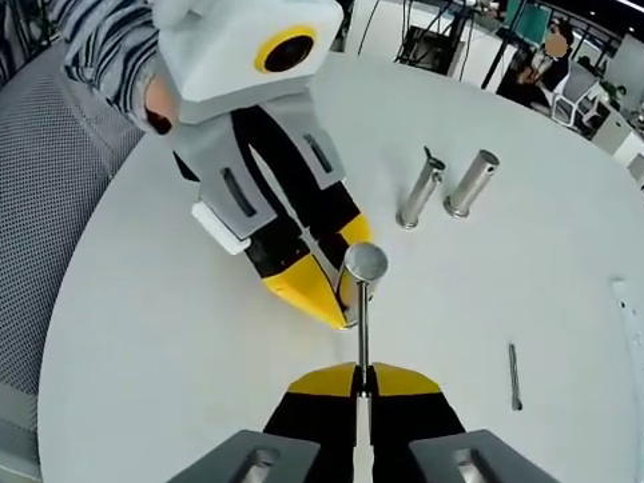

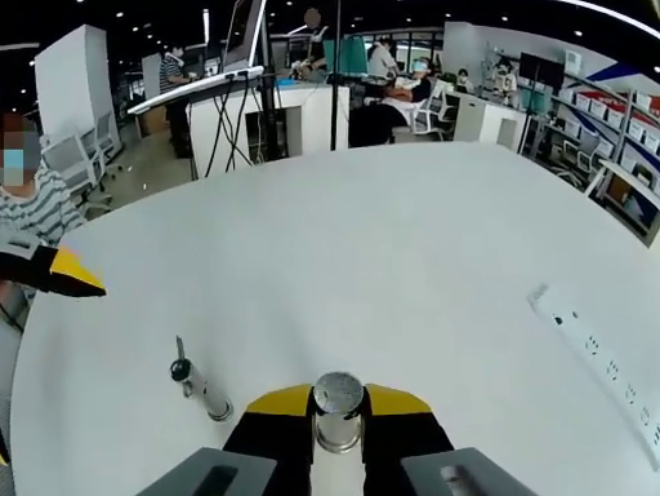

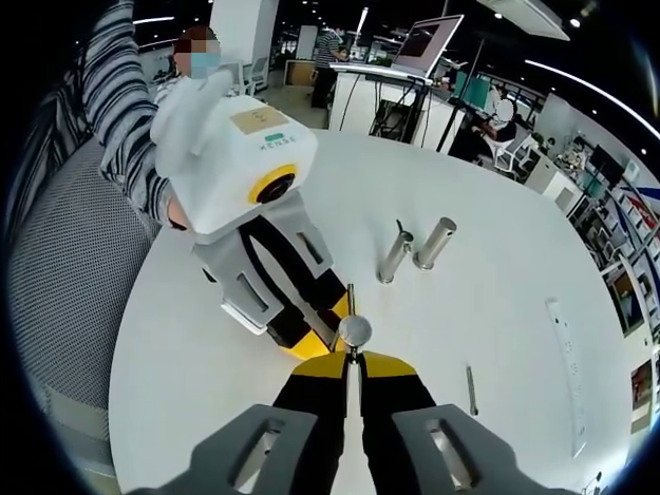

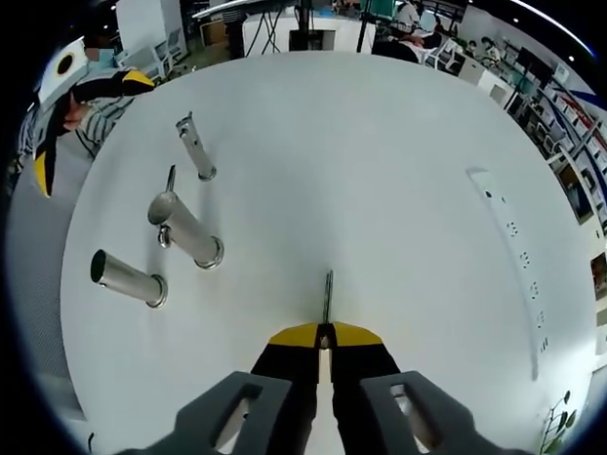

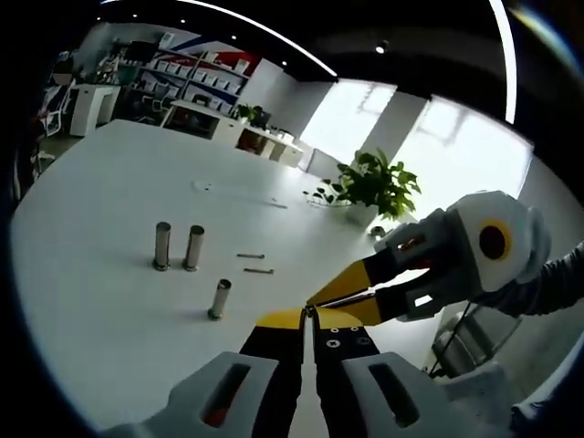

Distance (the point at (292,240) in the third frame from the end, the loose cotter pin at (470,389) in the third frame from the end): 21.2 cm
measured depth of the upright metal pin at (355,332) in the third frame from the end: 12.3 cm
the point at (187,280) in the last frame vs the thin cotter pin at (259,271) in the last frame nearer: the point at (187,280) in the last frame
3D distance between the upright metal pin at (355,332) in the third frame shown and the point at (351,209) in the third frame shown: 19.8 cm
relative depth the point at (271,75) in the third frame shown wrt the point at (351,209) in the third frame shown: 321.8 cm
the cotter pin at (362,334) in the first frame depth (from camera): 12.0 cm
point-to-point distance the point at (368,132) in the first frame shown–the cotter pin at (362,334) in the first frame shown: 23.7 cm
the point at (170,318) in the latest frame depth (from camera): 15.8 cm
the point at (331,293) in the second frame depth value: 23.6 cm
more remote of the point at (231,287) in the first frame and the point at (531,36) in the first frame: the point at (531,36) in the first frame
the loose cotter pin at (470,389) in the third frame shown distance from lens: 14.9 cm
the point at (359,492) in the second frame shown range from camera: 11.0 cm
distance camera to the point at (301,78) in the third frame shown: 350.1 cm
